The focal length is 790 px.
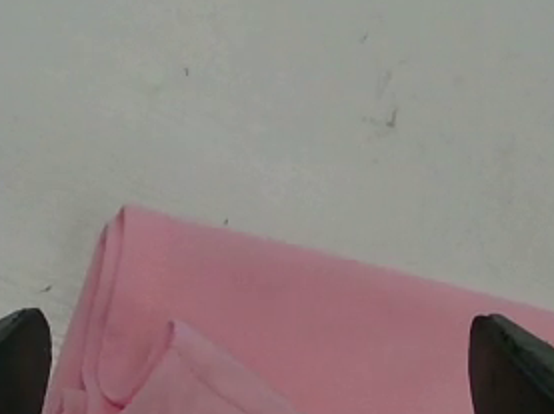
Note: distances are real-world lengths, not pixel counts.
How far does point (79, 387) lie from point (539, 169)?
237 millimetres

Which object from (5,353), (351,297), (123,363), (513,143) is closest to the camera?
(5,353)

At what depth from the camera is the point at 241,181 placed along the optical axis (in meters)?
0.331

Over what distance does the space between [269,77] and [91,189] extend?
96 millimetres

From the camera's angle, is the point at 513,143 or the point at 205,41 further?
the point at 513,143

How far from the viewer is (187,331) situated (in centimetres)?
29.3

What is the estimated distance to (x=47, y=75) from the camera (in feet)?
1.058

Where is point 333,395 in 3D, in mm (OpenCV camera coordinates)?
(22, 74, 309)

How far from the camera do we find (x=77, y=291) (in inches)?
11.61

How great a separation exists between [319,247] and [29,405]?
205mm

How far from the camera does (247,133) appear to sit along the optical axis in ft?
1.116

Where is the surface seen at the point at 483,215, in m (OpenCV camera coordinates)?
(0.095, 0.004, 0.361)

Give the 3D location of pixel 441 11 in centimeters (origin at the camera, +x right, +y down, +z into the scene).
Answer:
(8.2, -9.8, 39.7)

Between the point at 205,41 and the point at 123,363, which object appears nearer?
the point at 123,363

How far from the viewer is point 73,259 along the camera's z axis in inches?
11.77

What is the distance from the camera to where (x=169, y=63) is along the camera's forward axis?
34.1 centimetres

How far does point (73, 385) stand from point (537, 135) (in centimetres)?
24.9

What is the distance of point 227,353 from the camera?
0.297 meters

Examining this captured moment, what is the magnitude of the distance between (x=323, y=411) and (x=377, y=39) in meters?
0.179

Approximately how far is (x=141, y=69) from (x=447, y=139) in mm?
144

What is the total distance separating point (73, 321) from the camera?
29.0cm

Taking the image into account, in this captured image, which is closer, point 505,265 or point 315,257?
point 315,257

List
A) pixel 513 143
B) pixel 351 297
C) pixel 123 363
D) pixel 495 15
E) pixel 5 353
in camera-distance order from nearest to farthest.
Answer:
pixel 5 353 → pixel 123 363 → pixel 351 297 → pixel 513 143 → pixel 495 15
